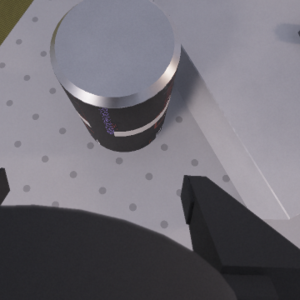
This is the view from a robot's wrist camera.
Query: The can: how do the jaws need to move on all three axes to get there in centimetres? Just the number. Count right and down and forward as positive.
Result: (+0.6, -2.9, +6.2)
Query: How much more forward travel do the fingers need to be level with the box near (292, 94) in centimetres? Just the number.
Result: 10.6
Query: Is the gripper more to the left than the box is?
Result: yep
